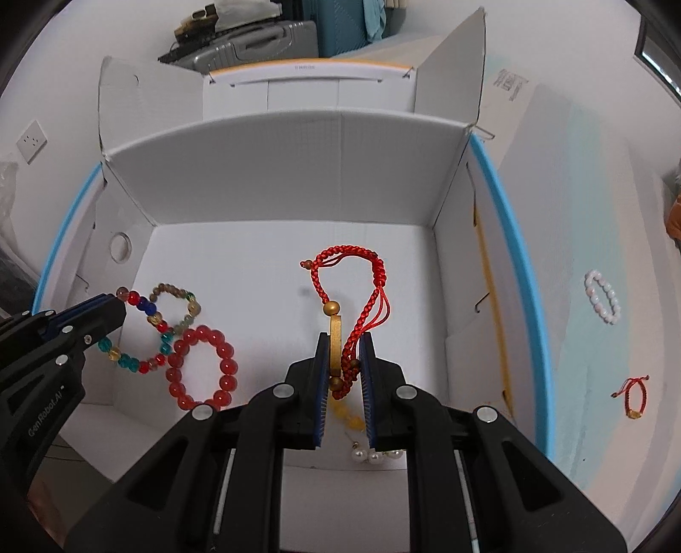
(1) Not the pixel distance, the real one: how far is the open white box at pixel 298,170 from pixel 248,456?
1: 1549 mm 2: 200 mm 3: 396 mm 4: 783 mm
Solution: 2
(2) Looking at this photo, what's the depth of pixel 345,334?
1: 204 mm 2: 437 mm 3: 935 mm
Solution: 1
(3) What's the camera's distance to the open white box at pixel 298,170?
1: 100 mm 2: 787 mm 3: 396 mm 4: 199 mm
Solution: 4
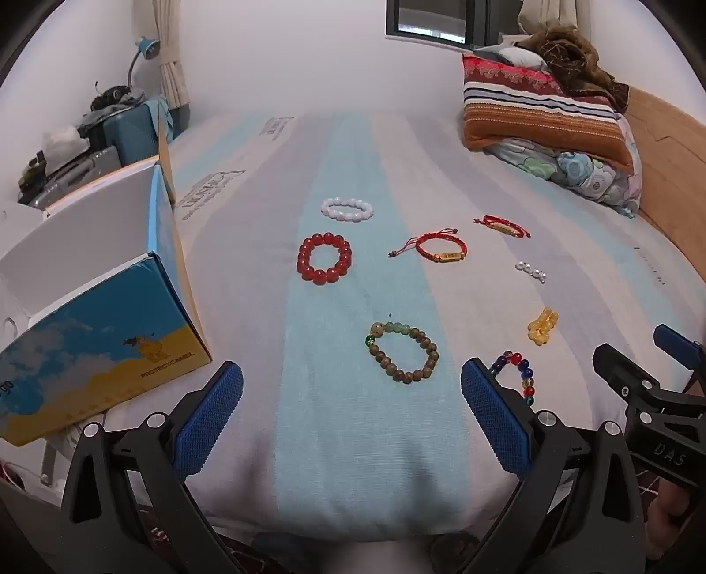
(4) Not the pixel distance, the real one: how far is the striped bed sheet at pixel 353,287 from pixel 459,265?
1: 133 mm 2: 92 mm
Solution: 1
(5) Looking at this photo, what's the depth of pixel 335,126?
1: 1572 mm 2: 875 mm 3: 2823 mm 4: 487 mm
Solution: 2
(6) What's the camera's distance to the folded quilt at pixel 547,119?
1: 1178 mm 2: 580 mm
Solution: 2
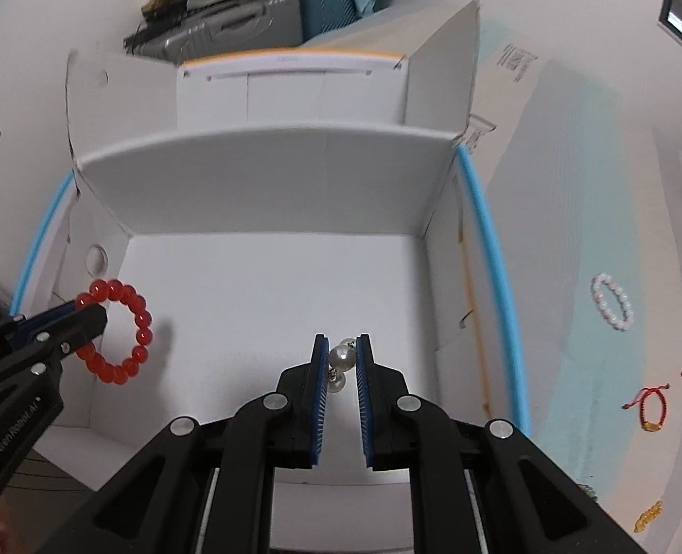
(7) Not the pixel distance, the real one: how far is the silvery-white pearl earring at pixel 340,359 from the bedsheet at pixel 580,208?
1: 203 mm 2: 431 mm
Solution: 2
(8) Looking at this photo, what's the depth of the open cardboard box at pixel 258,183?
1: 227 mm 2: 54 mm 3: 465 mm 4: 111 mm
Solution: 1
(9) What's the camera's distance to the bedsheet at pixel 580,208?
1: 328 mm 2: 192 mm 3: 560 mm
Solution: 1
